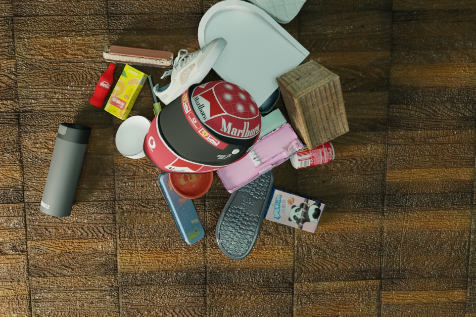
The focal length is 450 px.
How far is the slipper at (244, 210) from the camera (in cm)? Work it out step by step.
Edges: (270, 170), (238, 259)
Actual size across the view ≈ 25.8 cm
Size in pixels = √((270 - 238)² + (259 - 170)²) = 95 px
Distance = focal length · actual size / size in pixels = 450 · 25.8 / 95 = 122.2 cm
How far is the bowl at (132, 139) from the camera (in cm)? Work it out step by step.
Edges: (132, 115), (132, 158)
Actual size across the view ≈ 11.3 cm
Size in pixels = 158 - 115 = 43 px
Distance = focal length · actual size / size in pixels = 450 · 11.3 / 43 = 118.3 cm
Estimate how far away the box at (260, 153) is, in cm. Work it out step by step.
Edges: (218, 175), (291, 127)
Actual size across the view ≈ 23.4 cm
Size in pixels = √((291 - 218)² + (175 - 127)²) = 87 px
Distance = focal length · actual size / size in pixels = 450 · 23.4 / 87 = 121.0 cm
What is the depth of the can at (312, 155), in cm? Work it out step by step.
Edges: (291, 164), (334, 150)
Actual size across the view ≈ 12.0 cm
Size in pixels = √((334 - 291)² + (164 - 150)²) = 45 px
Distance = focal length · actual size / size in pixels = 450 · 12.0 / 45 = 120.0 cm
